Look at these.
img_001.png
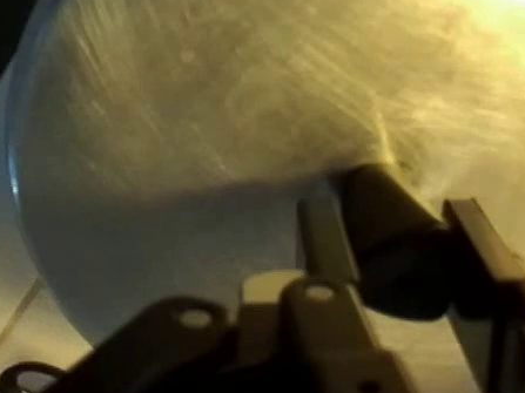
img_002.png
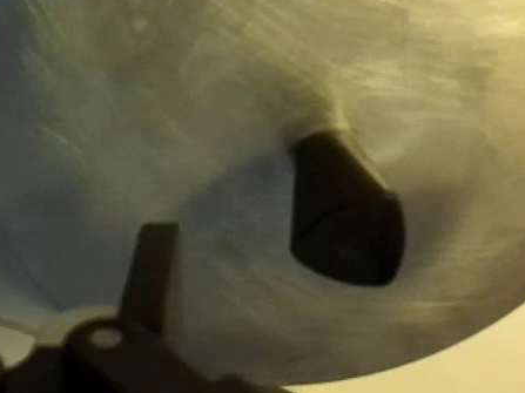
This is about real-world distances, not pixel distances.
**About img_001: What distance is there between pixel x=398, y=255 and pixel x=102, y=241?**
It's about 68 mm.

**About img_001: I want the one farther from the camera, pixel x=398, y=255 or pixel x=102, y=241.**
That's pixel x=102, y=241.

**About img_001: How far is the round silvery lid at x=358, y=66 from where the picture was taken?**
I'd say 169 mm.

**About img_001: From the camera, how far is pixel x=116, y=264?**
Somewhere near 193 mm.

